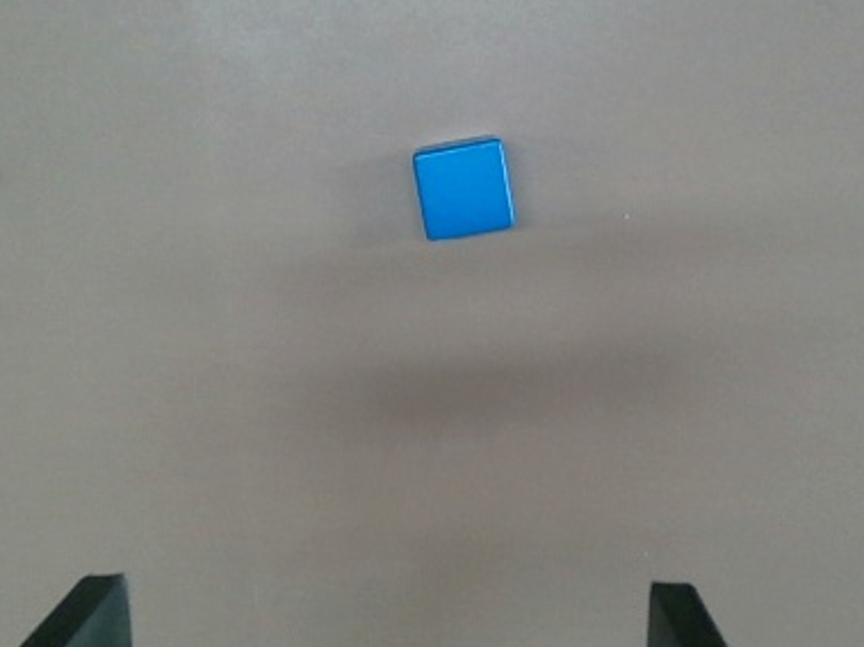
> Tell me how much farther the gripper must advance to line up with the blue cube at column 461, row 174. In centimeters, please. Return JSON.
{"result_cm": 33.7}
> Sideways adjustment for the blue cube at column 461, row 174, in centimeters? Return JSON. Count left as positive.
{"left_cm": -1.7}
